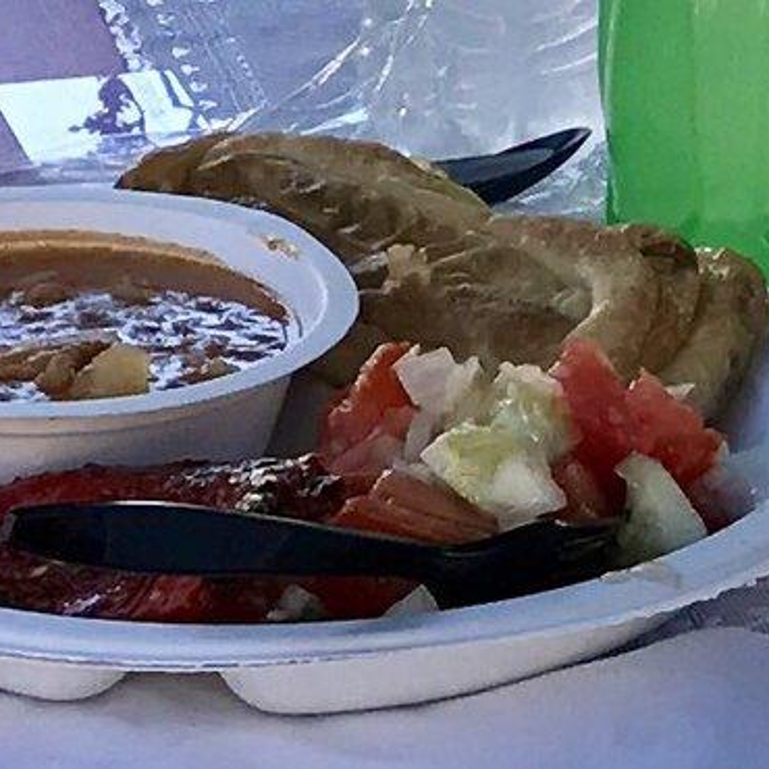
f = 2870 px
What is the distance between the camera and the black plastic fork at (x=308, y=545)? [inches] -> Approximately 18.7 inches.
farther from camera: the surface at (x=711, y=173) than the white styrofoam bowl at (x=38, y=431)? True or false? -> true
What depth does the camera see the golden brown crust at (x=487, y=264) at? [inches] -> 23.6 inches or so.
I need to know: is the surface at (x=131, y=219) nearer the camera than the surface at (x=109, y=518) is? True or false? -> false
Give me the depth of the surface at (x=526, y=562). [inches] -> That's 19.5 inches.
